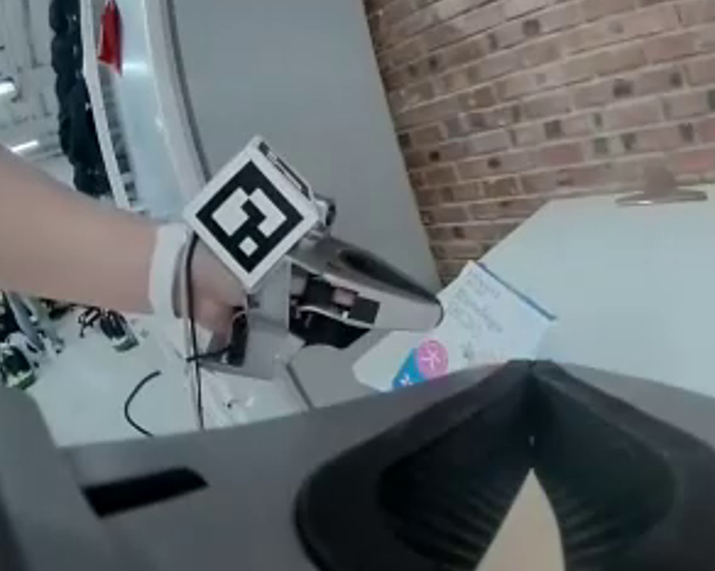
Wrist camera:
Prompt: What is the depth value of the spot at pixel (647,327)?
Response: Estimated at 29.3 centimetres.

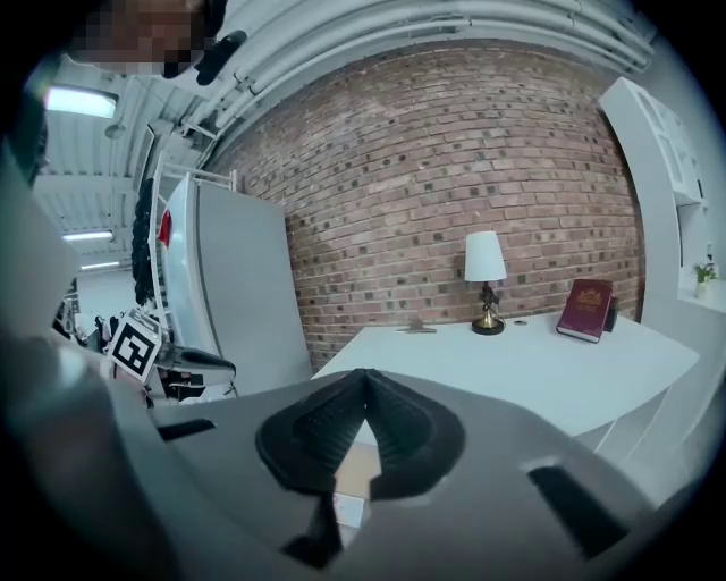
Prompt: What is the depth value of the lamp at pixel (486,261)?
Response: Estimated at 51.7 centimetres.

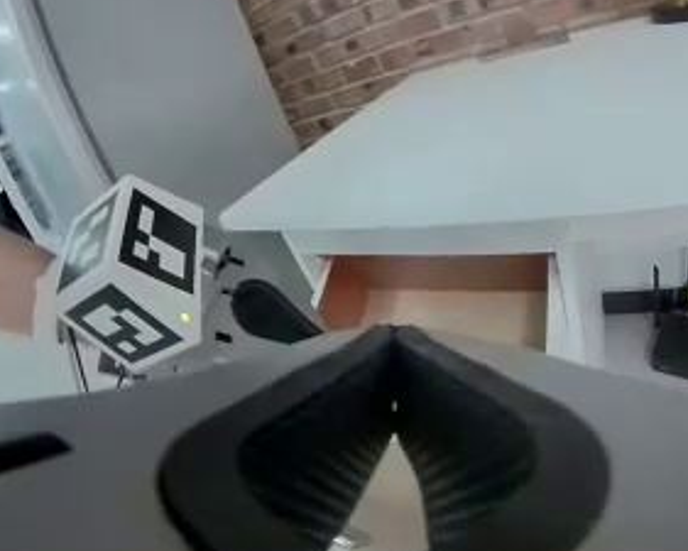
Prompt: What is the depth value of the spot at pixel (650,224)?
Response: Estimated at 23.1 centimetres.

